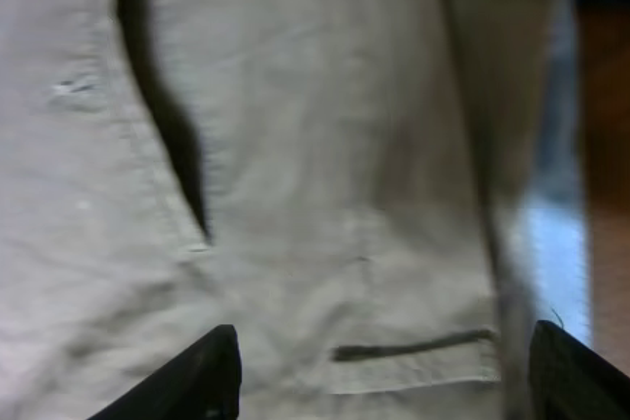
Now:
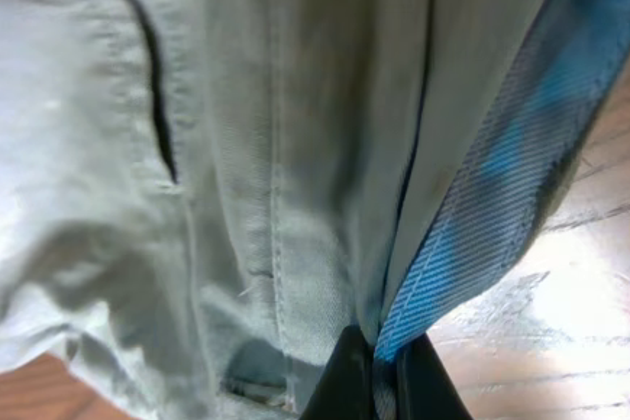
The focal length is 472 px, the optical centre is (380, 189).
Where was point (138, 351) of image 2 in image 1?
out of view
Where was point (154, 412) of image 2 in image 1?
out of view
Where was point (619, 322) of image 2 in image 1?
out of view
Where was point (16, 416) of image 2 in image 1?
out of view
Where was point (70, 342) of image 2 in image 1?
out of view
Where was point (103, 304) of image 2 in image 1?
out of view
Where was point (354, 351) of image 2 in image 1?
on the gripper
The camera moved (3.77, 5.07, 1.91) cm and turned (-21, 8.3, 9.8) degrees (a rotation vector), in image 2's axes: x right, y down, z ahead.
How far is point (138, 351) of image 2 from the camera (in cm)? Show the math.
Same point in image 1: out of view, so can't triangulate
Depth by eye ≈ 23.5 cm
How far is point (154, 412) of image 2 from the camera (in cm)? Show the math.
Same point in image 1: out of view, so can't triangulate
Depth by eye ≈ 25.3 cm
